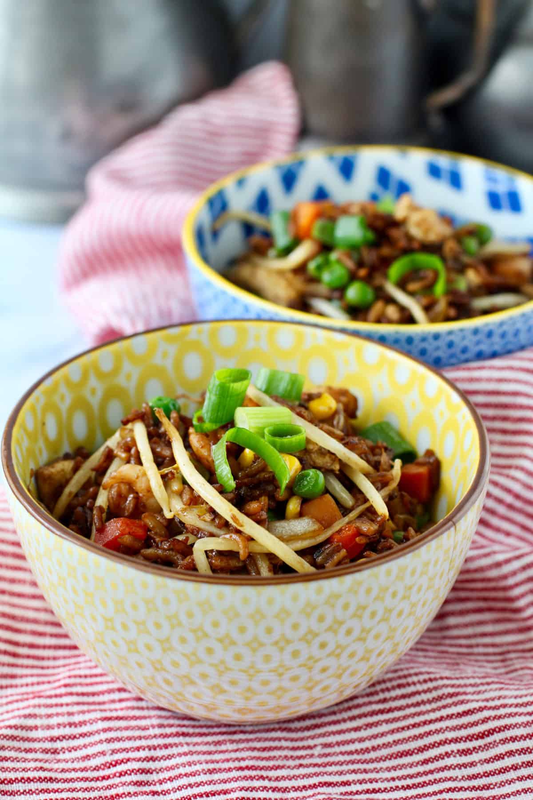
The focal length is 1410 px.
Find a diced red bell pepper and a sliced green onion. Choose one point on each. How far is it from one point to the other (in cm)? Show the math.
Diced red bell pepper: pixel (119, 531), depth ≈ 39.3 cm
Sliced green onion: pixel (256, 449), depth ≈ 39.2 cm
Difference across the image ≈ 4.5 cm
Depth difference = 39.3 − 39.2 = 0.1 cm
Straight-line distance = √(difference across the image² + depth difference²) = √(4.5² + 0.1²) = 4.5 cm
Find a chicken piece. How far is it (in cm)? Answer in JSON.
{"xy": [268, 284], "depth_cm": 54.3}
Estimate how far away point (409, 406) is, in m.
0.444
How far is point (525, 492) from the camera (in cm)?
46.4
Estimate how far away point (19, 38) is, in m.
0.637
